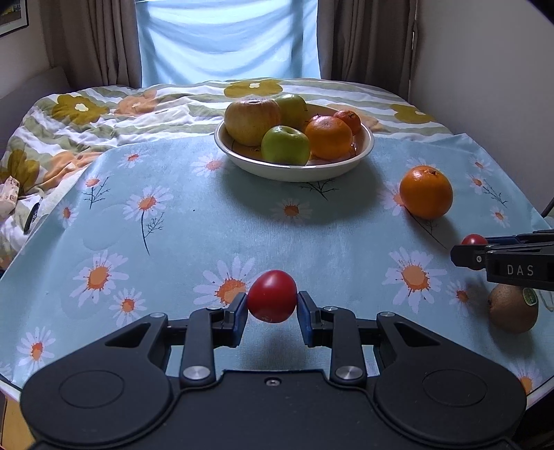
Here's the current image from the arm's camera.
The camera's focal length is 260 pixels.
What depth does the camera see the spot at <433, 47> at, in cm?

Maybe 83.9 centimetres.

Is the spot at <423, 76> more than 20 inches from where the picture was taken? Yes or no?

yes

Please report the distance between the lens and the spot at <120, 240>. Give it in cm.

I'd say 23.3 centimetres.

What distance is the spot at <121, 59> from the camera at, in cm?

Depth: 108.5 centimetres.

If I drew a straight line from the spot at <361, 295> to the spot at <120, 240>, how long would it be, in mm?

I get 234 millimetres.

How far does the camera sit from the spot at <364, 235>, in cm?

About 23.3 centimetres.

